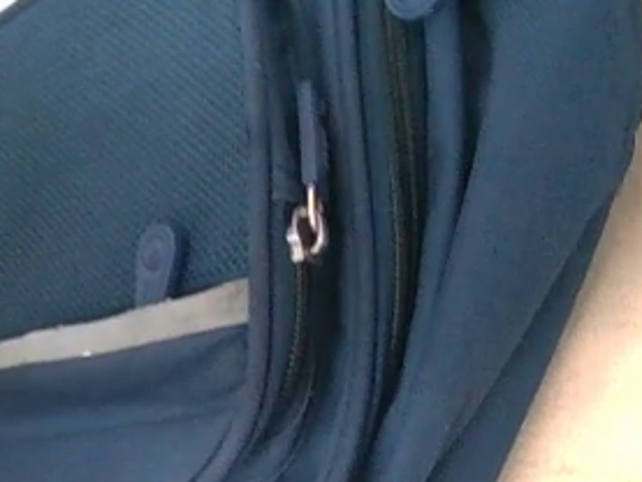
**What is the depth value of point (534, 174)?
[A] 108 mm
[B] 186 mm**
[B]

**What is the depth value of point (483, 332)?
[A] 187 mm
[B] 81 mm
[C] 123 mm
[D] 53 mm**
[A]

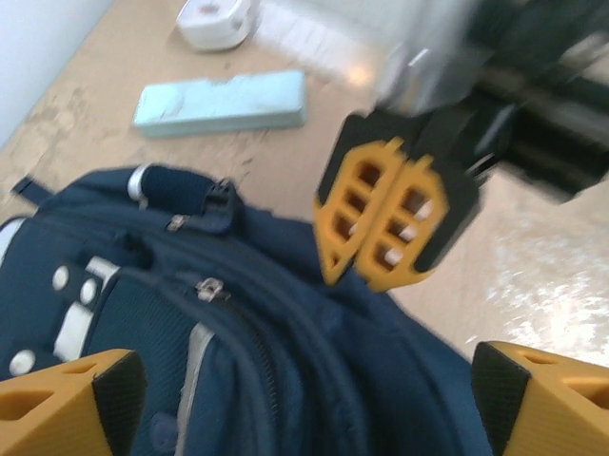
**What is the depth value of point (89, 101)?
[A] 485 mm
[B] 265 mm**
[A]

**What is the depth value of point (386, 133)?
[A] 66 mm
[B] 126 mm**
[B]

